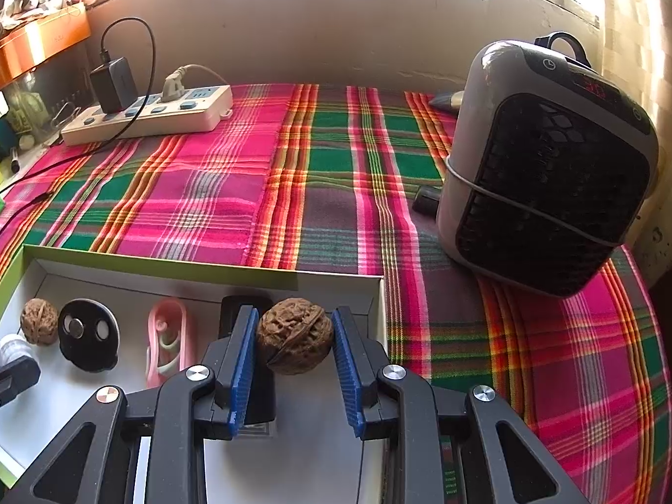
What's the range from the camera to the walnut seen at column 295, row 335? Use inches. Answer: approximately 4.1 in
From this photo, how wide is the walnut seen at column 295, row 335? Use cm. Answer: approximately 2.8 cm
